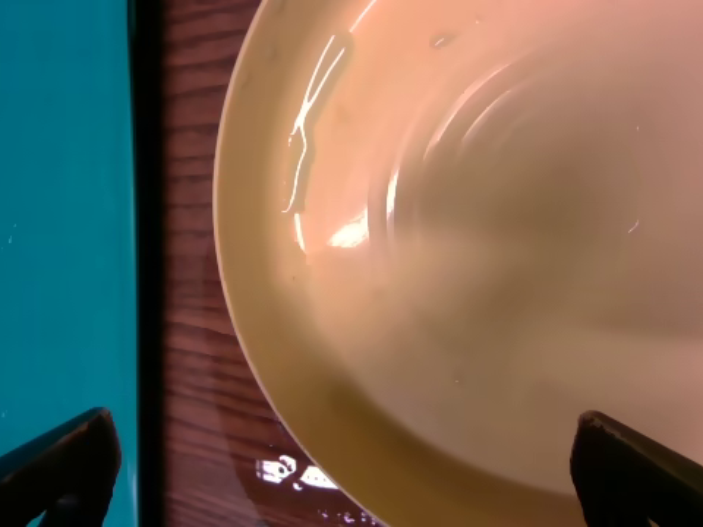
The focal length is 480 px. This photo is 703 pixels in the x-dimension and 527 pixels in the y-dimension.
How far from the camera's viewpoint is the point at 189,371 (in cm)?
16.6

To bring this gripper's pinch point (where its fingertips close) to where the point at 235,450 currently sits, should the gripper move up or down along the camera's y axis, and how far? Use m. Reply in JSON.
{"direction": "down", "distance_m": 0.032}

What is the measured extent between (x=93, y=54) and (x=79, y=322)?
0.094 meters

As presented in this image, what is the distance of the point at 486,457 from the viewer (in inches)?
5.27

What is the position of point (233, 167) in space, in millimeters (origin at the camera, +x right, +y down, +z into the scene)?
(-29, -24, 117)

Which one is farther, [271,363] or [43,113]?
[43,113]

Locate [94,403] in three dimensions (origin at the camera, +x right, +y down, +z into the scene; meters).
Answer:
(-0.097, 0.053, 0.177)

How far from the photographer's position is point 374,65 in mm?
119

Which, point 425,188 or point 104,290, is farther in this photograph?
point 104,290

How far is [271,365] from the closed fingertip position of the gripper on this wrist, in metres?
0.038

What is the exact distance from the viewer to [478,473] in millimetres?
134

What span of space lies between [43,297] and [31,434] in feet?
0.191

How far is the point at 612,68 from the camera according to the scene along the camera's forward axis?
0.113 meters

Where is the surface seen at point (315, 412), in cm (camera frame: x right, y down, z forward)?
(-1.0, 4.1, 13.0)

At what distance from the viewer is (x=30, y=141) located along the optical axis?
16.4cm

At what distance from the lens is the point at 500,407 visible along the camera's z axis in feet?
0.435

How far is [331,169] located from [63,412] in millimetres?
146

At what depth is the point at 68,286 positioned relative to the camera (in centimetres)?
17.1

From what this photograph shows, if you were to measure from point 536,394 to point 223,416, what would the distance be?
0.340 ft

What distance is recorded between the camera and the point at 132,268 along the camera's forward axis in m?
0.156

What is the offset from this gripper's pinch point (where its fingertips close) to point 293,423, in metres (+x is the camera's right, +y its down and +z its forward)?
(-0.013, 0.008, 0.031)

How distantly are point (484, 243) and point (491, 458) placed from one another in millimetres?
61

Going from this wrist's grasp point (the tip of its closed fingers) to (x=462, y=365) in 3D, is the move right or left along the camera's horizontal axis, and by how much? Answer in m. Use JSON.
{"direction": "right", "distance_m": 0.033}

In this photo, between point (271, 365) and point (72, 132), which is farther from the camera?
point (72, 132)

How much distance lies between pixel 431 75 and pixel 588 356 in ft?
0.277
